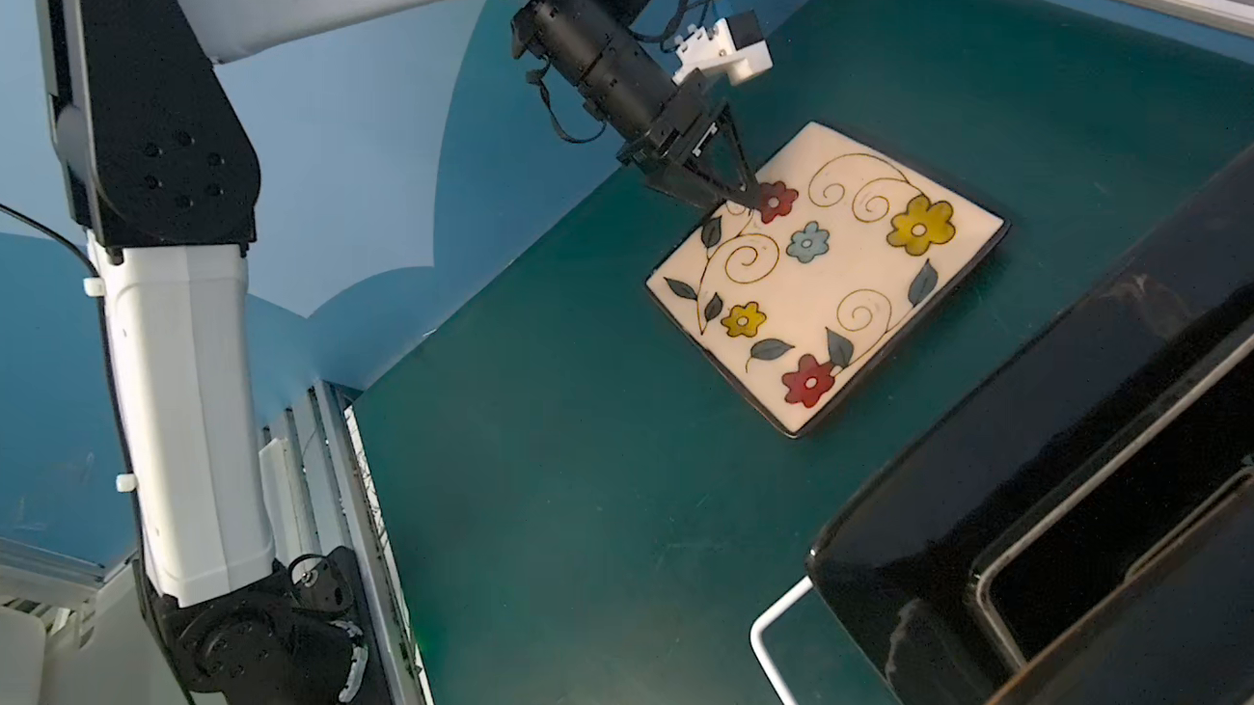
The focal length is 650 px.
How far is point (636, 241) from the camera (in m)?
0.620
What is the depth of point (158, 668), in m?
0.578
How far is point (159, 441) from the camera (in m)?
0.342
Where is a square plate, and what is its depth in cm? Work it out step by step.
Pixel: (828, 274)
Opposite edges: (719, 365), (912, 170)
Span in the image = √((912 − 719)² + (365 − 170)²) = 274 px
Physical span ≈ 21.0 cm
Depth = focal length × physical span / span in the image = 650 × 21.0 / 274 = 49.8 cm
